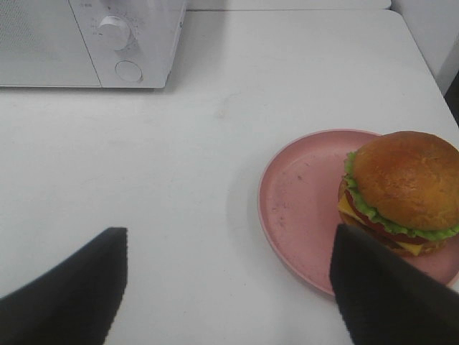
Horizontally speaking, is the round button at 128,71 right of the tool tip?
No.

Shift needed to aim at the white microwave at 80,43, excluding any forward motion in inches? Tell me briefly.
7.2 inches left and 1.8 inches up.

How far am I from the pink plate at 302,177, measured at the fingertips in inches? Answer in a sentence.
Distance is 12.2 inches.

